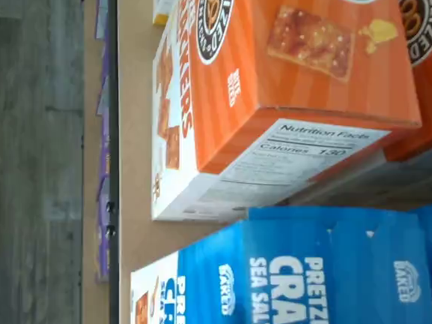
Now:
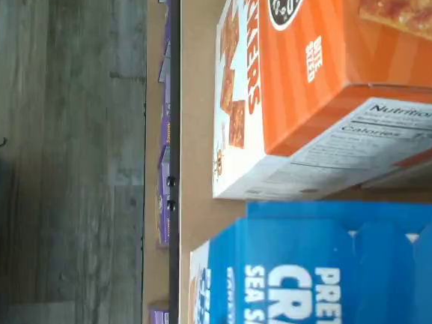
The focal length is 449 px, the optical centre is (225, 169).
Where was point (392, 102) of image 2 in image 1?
[297, 122]
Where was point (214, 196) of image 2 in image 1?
[153, 217]
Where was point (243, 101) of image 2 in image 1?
[178, 127]
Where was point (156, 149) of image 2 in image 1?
[95, 182]
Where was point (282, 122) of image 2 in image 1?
[211, 142]
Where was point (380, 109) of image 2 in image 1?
[288, 128]
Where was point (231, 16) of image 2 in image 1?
[166, 53]
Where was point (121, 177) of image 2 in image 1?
[57, 211]
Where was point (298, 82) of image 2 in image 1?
[222, 107]
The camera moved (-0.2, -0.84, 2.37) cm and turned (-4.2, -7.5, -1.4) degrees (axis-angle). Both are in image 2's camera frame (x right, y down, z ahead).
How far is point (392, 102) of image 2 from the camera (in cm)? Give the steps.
In image 1: (297, 122)
Lens distortion: small
Corrected for the turn = (297, 122) rotated by (4.2, 7.5, 1.4) degrees = (362, 89)
Disparity in x = 362 - 392 = -30 px
Pixels from centre = 362 - 225 = 137 px
Depth = (focal length * move right - pixels from centre * move ahead) / disparity = (449 * (-0.2) - 137 * 2.37) / (-30) = (-89.8 - 324.69) / (-30) = -414.49 / (-30) = 13.8 cm
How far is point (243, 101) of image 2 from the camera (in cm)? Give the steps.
In image 1: (178, 127)
Lens distortion: small
Corrected for the turn = (178, 127) rotated by (4.2, 7.5, 1.4) degrees = (238, 93)
Disparity in y = 93 - 101 = -8 px, too small to triangulate
Depth: about 24.4 cm
